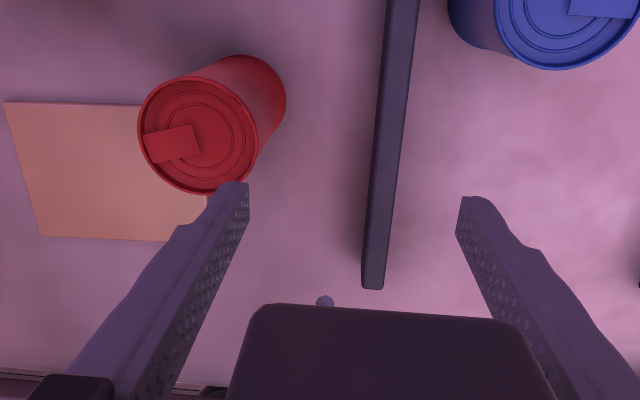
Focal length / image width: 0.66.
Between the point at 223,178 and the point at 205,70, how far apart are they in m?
0.051

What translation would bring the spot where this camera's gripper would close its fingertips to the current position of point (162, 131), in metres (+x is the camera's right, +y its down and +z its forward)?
(-0.082, -0.033, 0.021)

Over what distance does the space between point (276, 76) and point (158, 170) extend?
99 millimetres

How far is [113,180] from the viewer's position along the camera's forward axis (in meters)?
0.293

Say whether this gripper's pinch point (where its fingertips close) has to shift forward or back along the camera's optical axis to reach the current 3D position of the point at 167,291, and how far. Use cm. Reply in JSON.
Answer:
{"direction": "back", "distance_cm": 6.7}

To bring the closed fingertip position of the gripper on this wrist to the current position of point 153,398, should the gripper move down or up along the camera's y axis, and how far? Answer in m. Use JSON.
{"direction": "down", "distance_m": 0.036}

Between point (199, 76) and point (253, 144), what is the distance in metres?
0.036

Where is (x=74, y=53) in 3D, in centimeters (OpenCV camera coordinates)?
(-15.2, -9.0, 26.5)

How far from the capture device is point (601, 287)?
0.307 m

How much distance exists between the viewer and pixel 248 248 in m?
0.315

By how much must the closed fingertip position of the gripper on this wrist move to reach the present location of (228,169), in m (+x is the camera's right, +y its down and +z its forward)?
(-0.055, -0.017, 0.029)

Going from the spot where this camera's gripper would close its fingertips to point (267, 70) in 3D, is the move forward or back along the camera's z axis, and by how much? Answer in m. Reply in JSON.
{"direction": "forward", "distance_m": 0.082}

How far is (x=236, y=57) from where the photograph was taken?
9.81 inches

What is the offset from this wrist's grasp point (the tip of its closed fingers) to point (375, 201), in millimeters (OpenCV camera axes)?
(21, -2, 91)

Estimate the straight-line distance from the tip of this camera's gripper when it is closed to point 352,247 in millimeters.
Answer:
144

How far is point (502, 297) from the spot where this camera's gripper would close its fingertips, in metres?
0.067

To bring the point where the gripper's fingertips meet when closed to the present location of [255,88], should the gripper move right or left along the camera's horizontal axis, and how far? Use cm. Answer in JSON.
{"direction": "left", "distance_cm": 4.4}

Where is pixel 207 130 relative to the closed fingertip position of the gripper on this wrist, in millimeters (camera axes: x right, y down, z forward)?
(-63, -34, 22)

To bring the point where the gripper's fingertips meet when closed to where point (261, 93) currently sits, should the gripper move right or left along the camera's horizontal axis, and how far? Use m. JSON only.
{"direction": "left", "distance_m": 0.042}

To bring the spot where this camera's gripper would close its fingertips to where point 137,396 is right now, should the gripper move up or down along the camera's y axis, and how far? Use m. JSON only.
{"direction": "down", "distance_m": 0.032}
